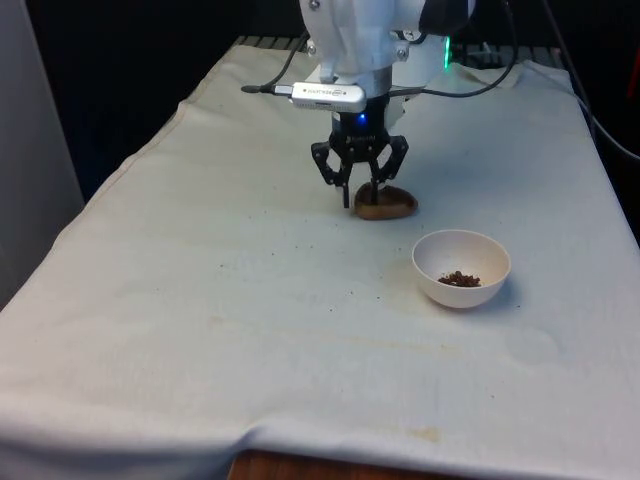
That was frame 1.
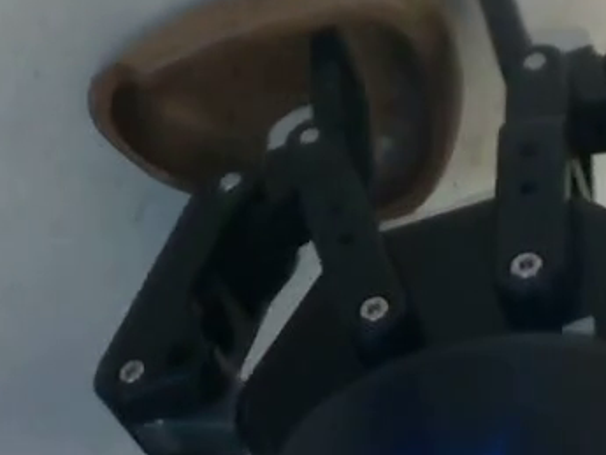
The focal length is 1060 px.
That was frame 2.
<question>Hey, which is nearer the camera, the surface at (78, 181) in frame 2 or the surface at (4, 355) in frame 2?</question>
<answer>surface at (78, 181) in frame 2</answer>
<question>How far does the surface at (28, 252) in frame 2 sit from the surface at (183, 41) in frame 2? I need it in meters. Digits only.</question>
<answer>0.105</answer>
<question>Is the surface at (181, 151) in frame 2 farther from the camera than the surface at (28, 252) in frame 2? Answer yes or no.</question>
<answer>no</answer>
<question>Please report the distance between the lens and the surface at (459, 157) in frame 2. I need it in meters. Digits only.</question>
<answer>0.309</answer>
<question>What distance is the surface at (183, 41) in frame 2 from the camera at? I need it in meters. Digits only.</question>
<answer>0.268</answer>
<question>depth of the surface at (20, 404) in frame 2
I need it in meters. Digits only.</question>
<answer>0.389</answer>
